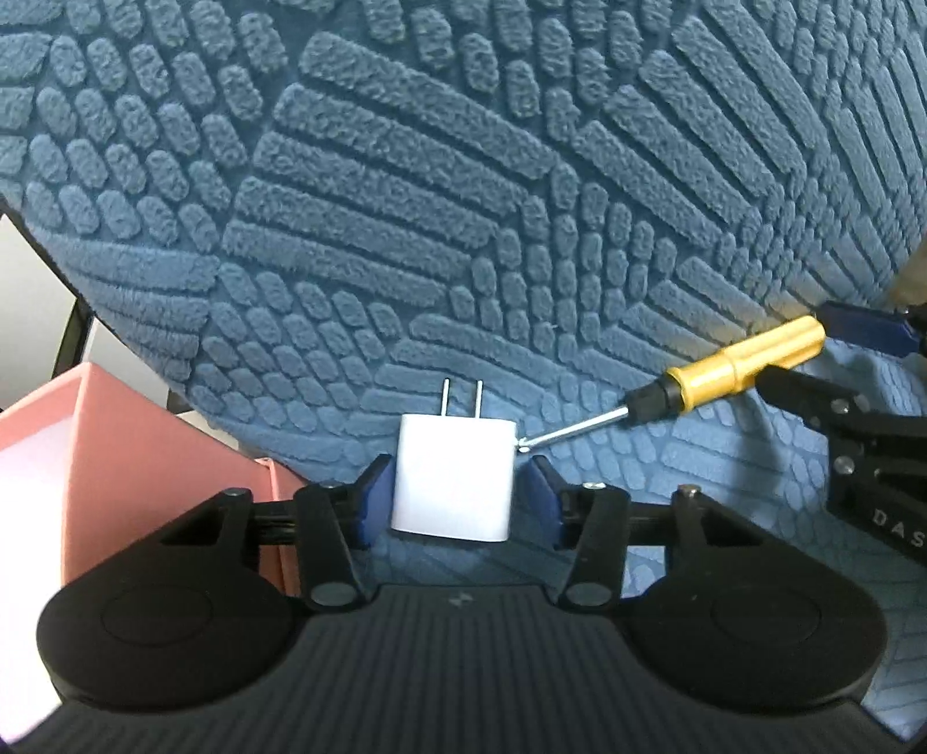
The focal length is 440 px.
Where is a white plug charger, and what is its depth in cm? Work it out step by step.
Pixel: (455, 464)
Edge pixels: (397, 454), (513, 463)
Apparent span = sqrt((513 - 397)^2 + (463 - 454)^2) = 116 px
True span ≈ 4.1 cm
Depth = focal length * true span / apparent span = 440 * 4.1 / 116 = 15.6 cm
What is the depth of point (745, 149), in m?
0.092
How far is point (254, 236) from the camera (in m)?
0.093
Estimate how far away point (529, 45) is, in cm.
6.9
